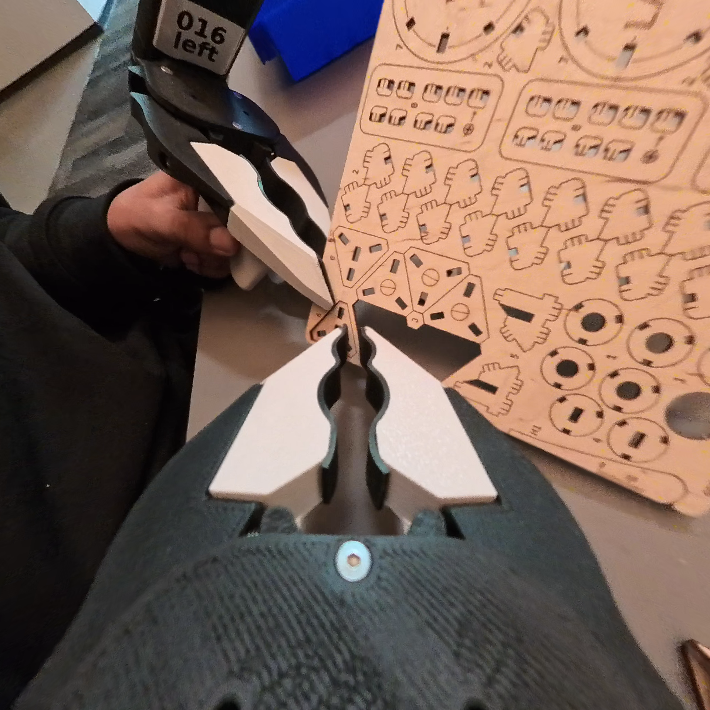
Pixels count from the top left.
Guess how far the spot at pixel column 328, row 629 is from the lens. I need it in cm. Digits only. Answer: 4.3
